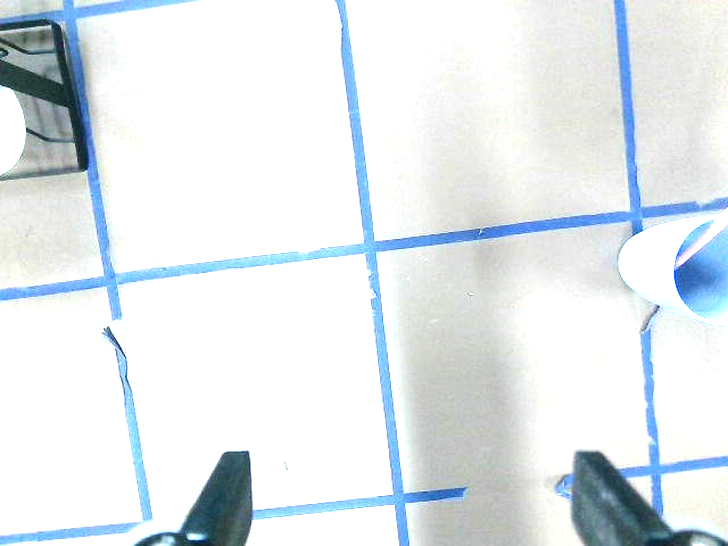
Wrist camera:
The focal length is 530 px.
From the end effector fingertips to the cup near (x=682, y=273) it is 41.2 centimetres.
